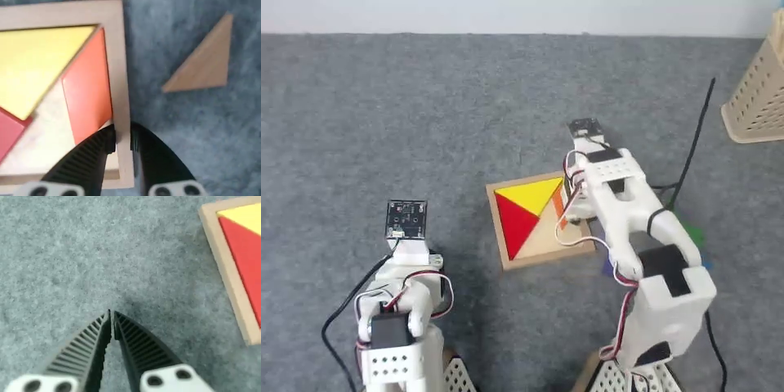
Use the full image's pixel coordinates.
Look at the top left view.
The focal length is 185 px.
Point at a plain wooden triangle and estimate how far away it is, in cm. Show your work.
Position in the image: (204, 65)
Edge pixels: (194, 50), (227, 78)
Size in the image = √((227 − 194)² + (78 − 50)²) = 43 px
Real size ≈ 2.2 cm
Distance = focal length × real size / size in the image = 185 × 2.2 / 43 = 9.5 cm
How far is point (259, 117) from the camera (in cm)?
11.1
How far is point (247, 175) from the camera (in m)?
0.130
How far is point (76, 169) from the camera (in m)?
0.084
